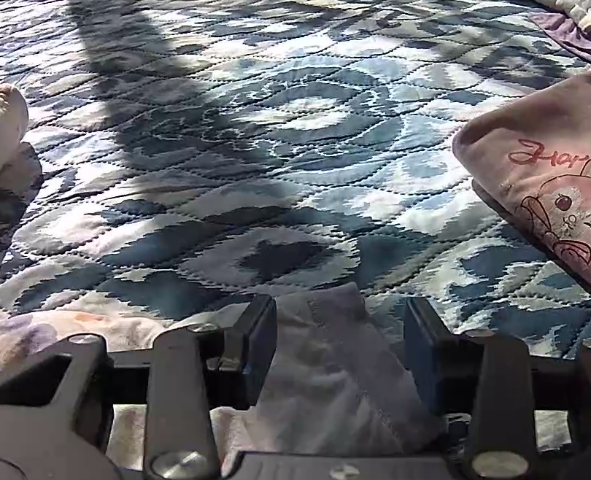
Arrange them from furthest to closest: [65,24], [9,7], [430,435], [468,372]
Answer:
1. [9,7]
2. [65,24]
3. [430,435]
4. [468,372]

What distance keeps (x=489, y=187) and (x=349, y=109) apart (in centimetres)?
14.2

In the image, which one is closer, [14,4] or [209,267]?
[209,267]

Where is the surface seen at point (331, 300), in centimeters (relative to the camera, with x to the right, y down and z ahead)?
(1.6, 2.7, 24.0)

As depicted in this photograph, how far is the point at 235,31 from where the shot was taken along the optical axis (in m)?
0.526

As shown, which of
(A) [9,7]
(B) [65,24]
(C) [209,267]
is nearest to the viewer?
(C) [209,267]

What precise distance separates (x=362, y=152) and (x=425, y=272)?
117mm

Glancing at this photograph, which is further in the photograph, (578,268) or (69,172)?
(69,172)

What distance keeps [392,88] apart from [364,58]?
0.183 feet

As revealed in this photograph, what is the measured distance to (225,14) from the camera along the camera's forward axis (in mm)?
554

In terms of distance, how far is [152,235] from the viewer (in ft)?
1.006

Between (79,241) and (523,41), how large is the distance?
441 mm

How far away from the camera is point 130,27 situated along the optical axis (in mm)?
557

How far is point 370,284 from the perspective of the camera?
0.885 ft

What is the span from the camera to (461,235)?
0.955ft

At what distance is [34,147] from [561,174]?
373mm

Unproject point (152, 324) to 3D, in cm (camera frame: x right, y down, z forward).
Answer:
(-7.0, 4.2, 25.8)

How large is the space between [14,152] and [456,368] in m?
0.383

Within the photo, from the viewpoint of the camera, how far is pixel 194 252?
29.5 centimetres

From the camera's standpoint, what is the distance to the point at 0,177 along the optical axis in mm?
364

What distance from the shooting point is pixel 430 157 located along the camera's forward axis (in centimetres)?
35.2

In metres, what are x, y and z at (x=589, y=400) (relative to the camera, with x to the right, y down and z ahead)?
(0.043, 0.025, 0.069)
